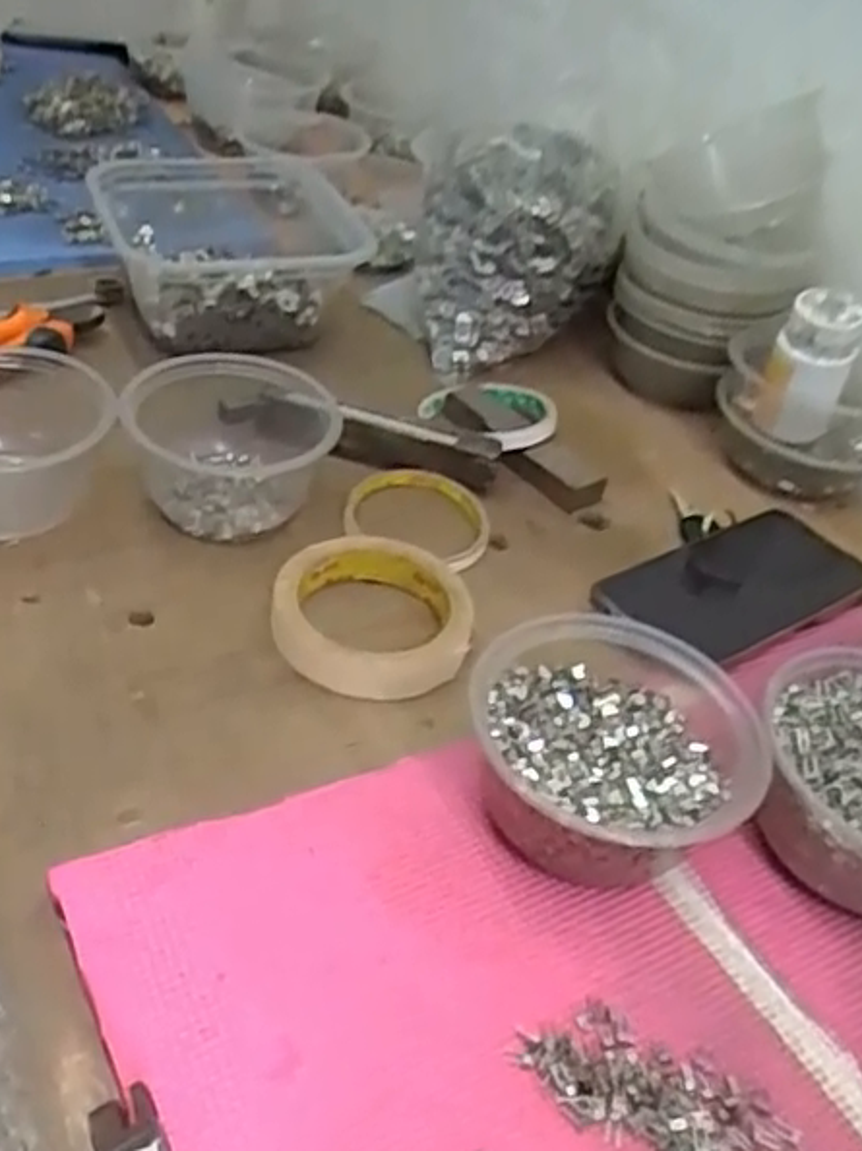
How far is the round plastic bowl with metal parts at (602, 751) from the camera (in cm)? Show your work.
Edge pixels: (478, 751), (771, 751)
Real size ≈ 12.1 cm
Size in the image = 771 - 478 = 293 px
Focal length ≈ 1090 px
Depth = focal length · real size / size in the image = 1090 · 12.1 / 293 = 45.0 cm
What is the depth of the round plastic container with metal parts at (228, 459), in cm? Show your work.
Edge pixels: (120, 421), (342, 421)
Real size ≈ 12.5 cm
Size in the image = 342 - 120 = 222 px
Depth = focal length · real size / size in the image = 1090 · 12.5 / 222 = 61.4 cm
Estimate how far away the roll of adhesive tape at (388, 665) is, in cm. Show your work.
Edge pixels: (270, 618), (474, 618)
Real size ≈ 10.2 cm
Size in the image = 474 - 270 = 204 px
Depth = focal length · real size / size in the image = 1090 · 10.2 / 204 = 54.5 cm
